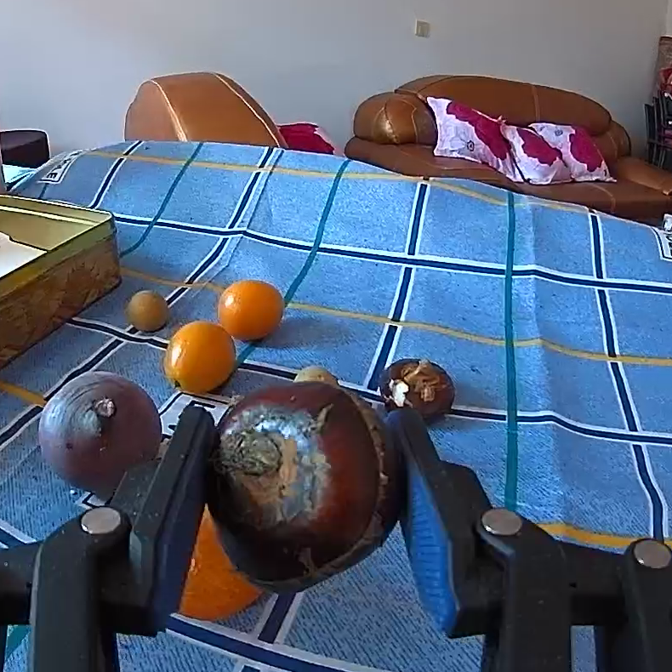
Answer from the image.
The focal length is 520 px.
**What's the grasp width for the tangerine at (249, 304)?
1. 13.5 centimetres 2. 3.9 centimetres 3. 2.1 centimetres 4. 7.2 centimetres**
2

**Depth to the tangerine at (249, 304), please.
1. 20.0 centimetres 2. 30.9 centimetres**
2

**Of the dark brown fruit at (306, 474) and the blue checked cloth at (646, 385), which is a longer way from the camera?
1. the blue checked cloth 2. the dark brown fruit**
1

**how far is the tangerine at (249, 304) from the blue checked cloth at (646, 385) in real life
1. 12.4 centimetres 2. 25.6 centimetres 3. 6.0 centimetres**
2

